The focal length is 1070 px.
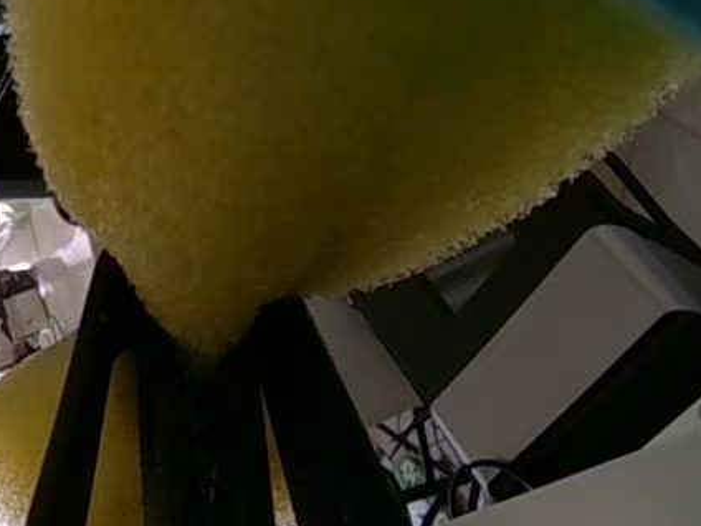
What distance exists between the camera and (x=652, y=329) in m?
0.49

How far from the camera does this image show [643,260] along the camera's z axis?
50.2 cm

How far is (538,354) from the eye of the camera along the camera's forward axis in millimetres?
530

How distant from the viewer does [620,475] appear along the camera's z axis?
0.38 meters
